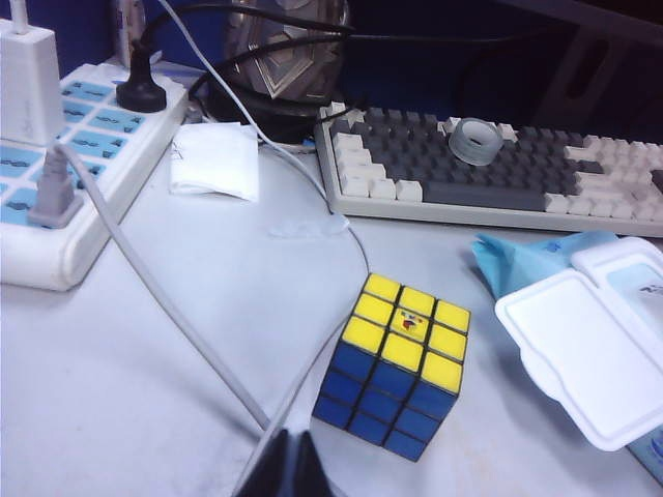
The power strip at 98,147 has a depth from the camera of 0.33 m.
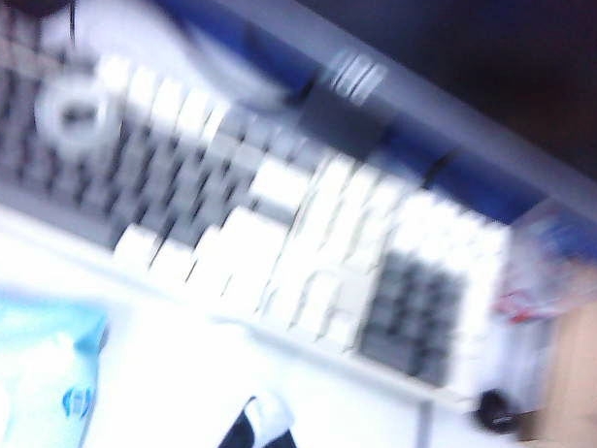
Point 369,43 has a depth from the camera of 0.18 m.
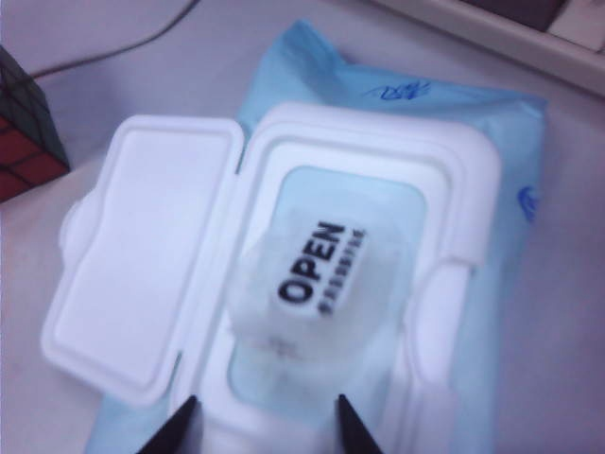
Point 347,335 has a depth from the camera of 0.12 m.
